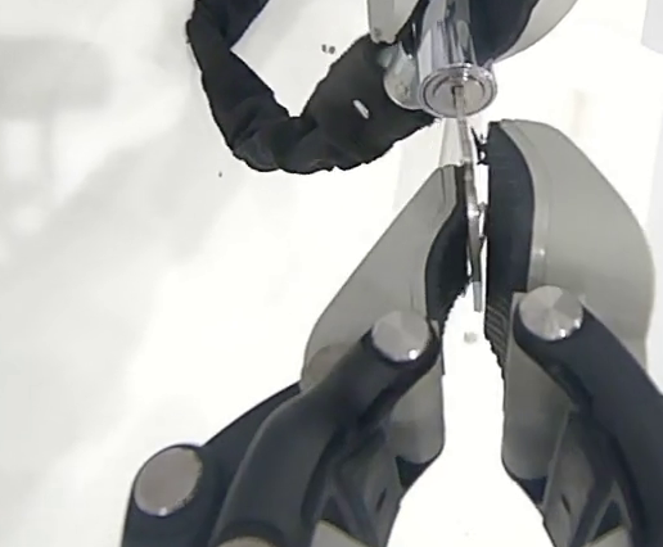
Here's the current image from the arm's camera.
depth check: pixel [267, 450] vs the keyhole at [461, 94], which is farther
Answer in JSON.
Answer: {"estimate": "keyhole at [461, 94]"}
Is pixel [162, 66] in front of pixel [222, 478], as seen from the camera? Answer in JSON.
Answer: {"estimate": false}
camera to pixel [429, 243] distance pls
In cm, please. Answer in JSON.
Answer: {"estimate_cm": 10.6}
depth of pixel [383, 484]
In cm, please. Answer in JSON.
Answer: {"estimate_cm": 9.0}
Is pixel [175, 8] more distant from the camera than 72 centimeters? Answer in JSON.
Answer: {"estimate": false}
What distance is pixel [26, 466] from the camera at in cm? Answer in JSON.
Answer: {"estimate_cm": 41.3}
